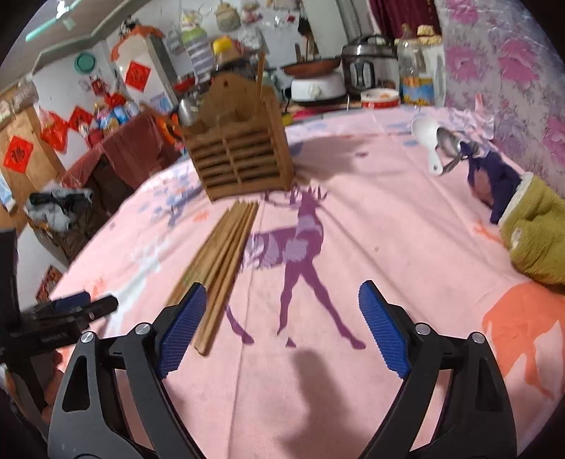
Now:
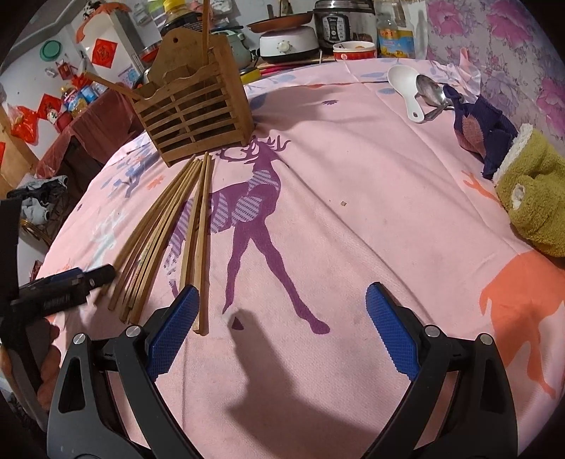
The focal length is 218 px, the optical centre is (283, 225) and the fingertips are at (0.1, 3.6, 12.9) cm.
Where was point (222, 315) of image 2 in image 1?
[277, 335]
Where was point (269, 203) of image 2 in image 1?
[315, 246]
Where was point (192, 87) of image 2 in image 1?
[243, 133]
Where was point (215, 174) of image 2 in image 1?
[262, 216]
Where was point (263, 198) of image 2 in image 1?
[310, 242]
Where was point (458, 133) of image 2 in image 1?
[470, 185]
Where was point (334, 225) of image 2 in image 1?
[369, 265]
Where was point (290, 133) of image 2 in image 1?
[328, 184]
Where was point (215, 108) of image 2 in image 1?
[262, 155]
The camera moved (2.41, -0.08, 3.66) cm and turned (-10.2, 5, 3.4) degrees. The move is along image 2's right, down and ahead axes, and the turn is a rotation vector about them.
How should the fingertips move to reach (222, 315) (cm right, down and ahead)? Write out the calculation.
In image 1: (277, 335)
Lens distortion: too large to triangulate
Estimated depth ≈ 12.8 cm
Right of the camera ≈ -3.9 cm
Down from the camera ≈ 5.7 cm
From the fingertips = (right, down, depth) - fingertips = (-3.9, 5.7, 12.8) - (0.1, 3.6, 12.9) = (-4.0, 2.1, -0.1) cm
Between the fingers? no
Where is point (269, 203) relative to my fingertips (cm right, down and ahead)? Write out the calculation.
In image 1: (315, 246)
Lens distortion: small
With the camera's turn undone = (315, 246) rotated by (10.2, -5, -3.4) degrees = (296, 206)
Disparity in x = 296 - 269 = 27 px
Pixels from centre = 296 - 283 = 13 px
Depth = (focal length · move right - pixels from centre · move ahead) / disparity = (218 · 2.41 - 13 · 3.66) / 27 = (525.38 - 47.58) / 27 = 477.8 / 27 = 17.7 cm
Right of the camera = (x - centre x) · depth / focal length = (269 - 283) · 17.7 / 218 = -1.1 cm
Down from the camera = (y - centre y) · depth / focal length = (203 - 225) · 17.7 / 218 = -1.8 cm
From the fingertips = (right, down, depth) - fingertips = (-1.1, -1.8, 17.7) - (0.1, 3.6, 12.9) = (-1.2, -5.4, 4.8) cm
Between the fingers? no
